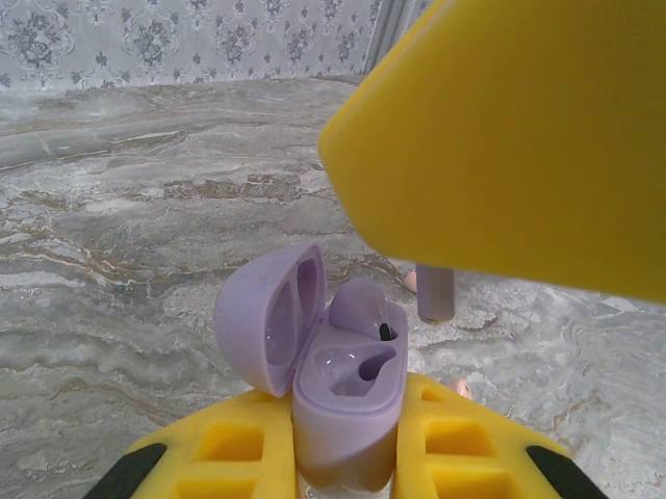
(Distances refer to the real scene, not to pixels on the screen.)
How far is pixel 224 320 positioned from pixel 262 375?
0.039 ft

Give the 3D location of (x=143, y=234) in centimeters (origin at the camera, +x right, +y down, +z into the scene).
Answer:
(-13.1, -1.1, 27.2)

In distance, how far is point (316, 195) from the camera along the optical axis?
366 mm

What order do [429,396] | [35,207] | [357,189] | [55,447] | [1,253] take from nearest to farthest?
[357,189] → [429,396] → [55,447] → [1,253] → [35,207]

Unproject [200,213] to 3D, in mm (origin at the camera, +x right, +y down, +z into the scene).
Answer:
(-103, -27, 305)

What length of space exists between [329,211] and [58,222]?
196 millimetres

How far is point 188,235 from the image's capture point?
284 mm

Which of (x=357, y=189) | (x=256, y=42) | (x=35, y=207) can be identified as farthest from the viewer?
(x=256, y=42)

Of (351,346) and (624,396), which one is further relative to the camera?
(624,396)

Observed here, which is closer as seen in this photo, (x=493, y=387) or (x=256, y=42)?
(x=493, y=387)

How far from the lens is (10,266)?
22.6 cm

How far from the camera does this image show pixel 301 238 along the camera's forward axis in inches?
12.33

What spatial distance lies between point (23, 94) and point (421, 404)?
18.16 inches

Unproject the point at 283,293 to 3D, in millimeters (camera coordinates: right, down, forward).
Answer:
(-11, 9, 81)

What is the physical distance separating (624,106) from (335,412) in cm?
5.7

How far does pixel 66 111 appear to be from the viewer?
366mm

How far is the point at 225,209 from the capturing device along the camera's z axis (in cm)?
31.7

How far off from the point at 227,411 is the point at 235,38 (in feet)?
1.894

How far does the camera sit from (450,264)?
0.042 meters

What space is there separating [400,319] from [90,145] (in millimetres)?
344

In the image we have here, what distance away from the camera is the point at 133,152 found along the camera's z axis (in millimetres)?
345

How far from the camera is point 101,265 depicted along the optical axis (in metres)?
0.244

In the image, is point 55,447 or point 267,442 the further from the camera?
point 55,447
